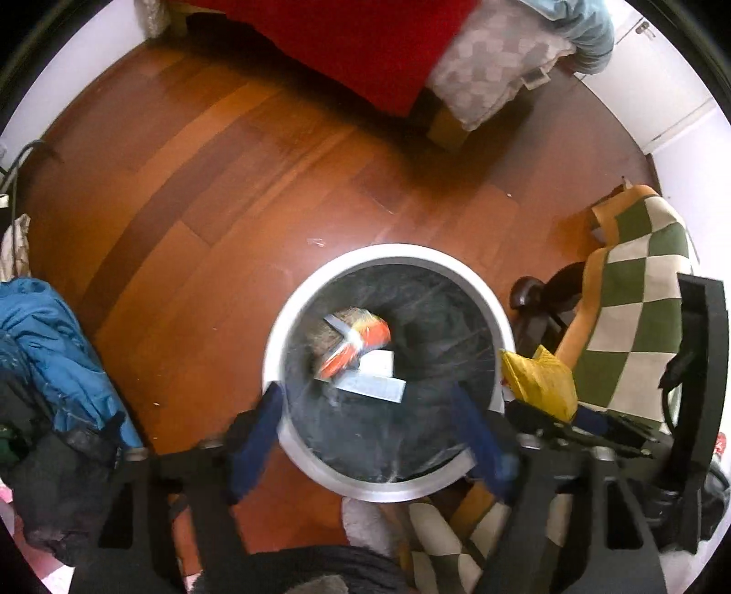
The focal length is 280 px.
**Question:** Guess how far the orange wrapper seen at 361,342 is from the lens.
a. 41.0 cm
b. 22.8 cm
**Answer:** a

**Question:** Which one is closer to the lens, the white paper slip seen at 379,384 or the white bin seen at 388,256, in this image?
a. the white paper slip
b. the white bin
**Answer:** b

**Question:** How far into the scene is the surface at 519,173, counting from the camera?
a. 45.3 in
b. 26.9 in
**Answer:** b

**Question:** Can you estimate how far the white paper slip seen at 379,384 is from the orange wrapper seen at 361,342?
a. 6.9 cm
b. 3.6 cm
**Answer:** a

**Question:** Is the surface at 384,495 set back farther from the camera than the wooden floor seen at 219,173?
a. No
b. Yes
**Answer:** a

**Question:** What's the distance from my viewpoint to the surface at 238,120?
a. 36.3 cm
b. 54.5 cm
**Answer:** b

